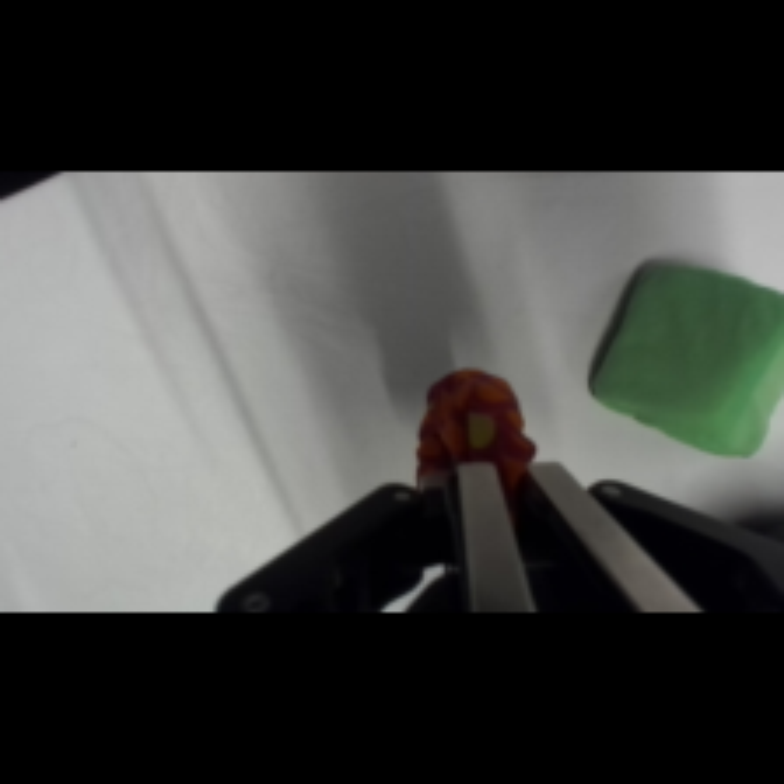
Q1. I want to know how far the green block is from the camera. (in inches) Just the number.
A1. 8.0

